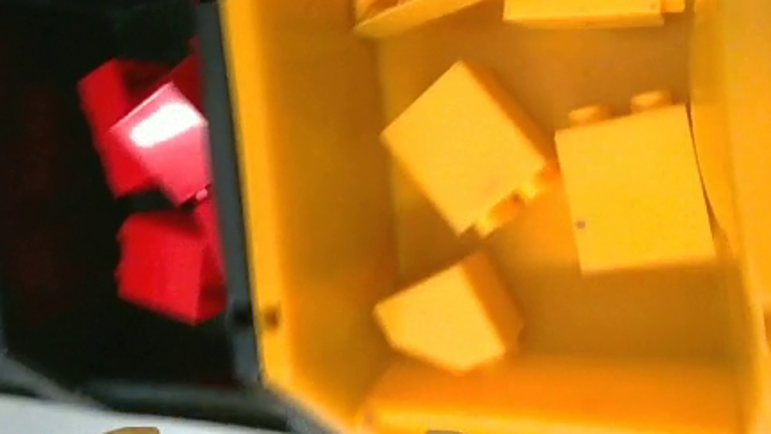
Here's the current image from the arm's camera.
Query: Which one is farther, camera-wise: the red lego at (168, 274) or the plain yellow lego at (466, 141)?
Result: red lego
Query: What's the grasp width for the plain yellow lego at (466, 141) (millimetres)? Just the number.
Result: 35
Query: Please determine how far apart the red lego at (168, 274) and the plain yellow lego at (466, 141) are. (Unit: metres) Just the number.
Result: 0.122
